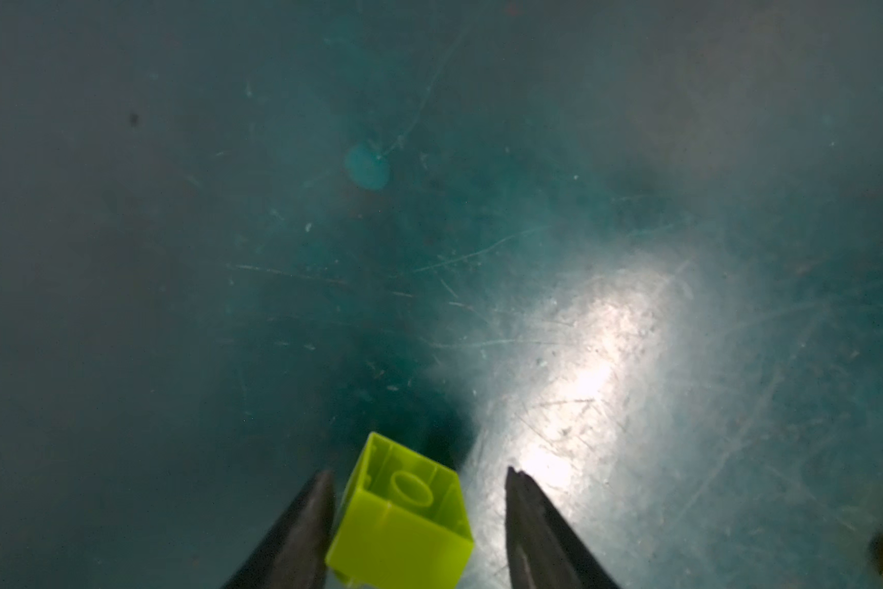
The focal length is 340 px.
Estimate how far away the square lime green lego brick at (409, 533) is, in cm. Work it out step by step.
Actual size ≈ 3.1 cm
Edge pixels: (343, 501), (466, 561)
Apparent size = √((466 − 343)² + (561 − 501)²) = 137 px
Depth = focal length × actual size ÷ apparent size = 340 × 3.1 ÷ 137 = 7.7 cm
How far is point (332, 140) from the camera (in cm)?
10.2
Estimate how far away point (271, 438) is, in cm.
10.6
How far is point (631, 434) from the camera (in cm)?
11.2
